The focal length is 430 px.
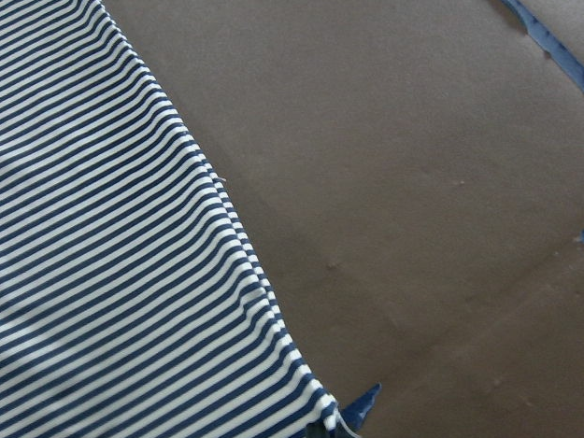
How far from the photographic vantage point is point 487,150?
0.712 feet

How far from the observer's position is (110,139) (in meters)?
0.227

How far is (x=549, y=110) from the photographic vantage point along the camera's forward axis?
22.1 cm

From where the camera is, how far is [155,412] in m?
0.181

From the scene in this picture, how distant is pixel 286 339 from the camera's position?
0.603 ft

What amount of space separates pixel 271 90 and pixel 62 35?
0.127 metres

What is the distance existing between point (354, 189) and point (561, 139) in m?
0.107

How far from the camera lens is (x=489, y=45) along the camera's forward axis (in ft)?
0.761

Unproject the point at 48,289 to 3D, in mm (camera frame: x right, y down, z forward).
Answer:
(-117, 34, 208)

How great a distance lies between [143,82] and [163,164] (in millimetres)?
48

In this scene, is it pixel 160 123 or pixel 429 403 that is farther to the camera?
pixel 160 123

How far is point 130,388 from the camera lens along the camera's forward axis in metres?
0.187

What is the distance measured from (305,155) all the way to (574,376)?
159 millimetres

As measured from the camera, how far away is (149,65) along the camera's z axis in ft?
0.784

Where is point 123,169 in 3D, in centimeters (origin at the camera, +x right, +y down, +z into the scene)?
(-8.6, -2.5, 22.2)

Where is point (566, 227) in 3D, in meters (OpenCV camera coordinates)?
(0.131, 0.004, 0.205)

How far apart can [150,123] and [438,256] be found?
159mm

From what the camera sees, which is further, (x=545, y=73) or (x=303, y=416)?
(x=545, y=73)

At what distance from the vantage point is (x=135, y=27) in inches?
9.69

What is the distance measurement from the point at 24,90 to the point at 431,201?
0.746 ft

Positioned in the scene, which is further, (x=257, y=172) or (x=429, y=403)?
(x=257, y=172)
